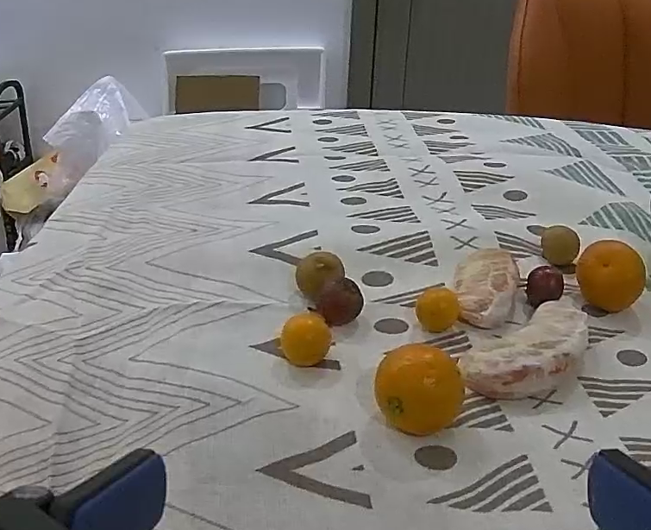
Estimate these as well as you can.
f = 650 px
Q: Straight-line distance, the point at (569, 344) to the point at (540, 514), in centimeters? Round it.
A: 10 centimeters
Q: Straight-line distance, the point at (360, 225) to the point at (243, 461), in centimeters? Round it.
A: 21 centimeters
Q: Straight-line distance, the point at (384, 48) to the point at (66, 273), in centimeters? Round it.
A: 159 centimeters
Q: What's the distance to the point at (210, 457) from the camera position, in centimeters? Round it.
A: 25 centimeters
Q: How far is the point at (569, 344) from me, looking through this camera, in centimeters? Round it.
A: 30 centimeters
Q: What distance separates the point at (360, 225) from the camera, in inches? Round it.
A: 17 inches
